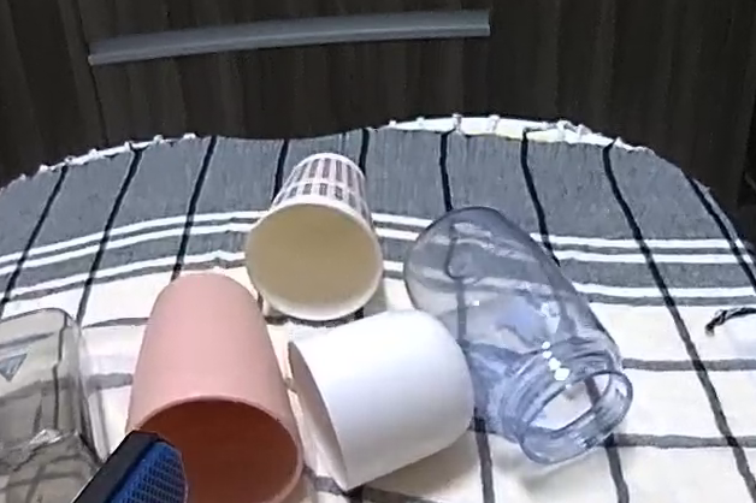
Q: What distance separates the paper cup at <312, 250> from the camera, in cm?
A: 38.3 centimeters
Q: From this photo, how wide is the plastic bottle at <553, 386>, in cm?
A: 5.6 centimeters
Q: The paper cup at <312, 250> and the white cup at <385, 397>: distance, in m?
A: 0.123 meters
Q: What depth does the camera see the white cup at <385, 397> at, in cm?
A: 28.5 centimeters
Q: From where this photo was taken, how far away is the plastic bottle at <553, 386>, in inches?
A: 11.3 inches
